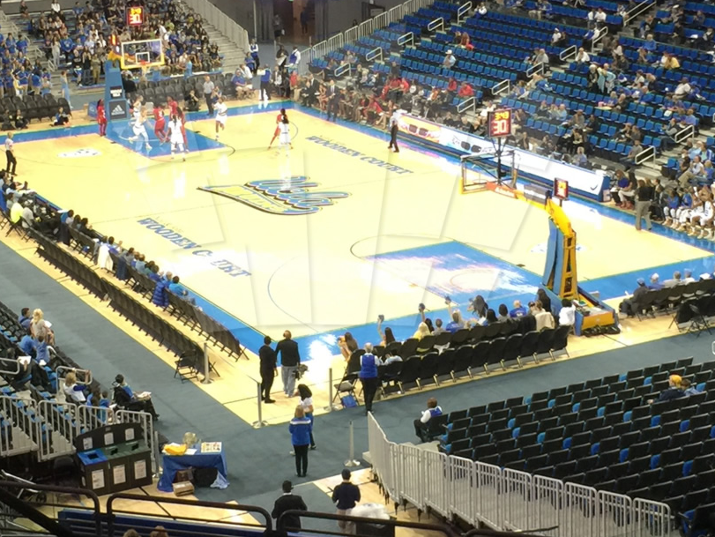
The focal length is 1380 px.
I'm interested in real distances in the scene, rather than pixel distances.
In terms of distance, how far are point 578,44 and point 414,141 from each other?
19.2ft

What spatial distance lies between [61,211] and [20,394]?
11.9 m

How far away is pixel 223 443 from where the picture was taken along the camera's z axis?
1960cm

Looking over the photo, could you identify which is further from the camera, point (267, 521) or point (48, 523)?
point (267, 521)

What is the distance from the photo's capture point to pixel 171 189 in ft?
109

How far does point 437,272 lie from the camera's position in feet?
88.7

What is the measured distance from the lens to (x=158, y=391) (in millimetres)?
21552

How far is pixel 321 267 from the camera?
27158 mm

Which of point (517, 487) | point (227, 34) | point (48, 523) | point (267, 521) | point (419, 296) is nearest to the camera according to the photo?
point (48, 523)

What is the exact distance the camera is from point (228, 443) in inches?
769

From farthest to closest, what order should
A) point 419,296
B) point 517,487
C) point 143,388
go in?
point 419,296 > point 143,388 > point 517,487

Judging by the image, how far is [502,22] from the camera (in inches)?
1688

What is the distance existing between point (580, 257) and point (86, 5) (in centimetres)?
2656

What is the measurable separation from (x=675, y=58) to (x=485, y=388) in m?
17.8

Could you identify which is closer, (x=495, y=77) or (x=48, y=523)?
(x=48, y=523)

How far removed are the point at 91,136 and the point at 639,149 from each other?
1563cm

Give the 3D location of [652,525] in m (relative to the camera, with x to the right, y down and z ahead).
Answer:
(3.07, 2.66, 14.55)

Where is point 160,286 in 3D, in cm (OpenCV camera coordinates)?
(-347, 31, 2422)

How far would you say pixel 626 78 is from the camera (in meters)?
36.8

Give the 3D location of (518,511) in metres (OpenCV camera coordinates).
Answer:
(1.81, 2.72, 15.68)

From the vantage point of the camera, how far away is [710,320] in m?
24.4

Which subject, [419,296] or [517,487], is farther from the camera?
[419,296]

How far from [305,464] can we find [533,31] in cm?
2579
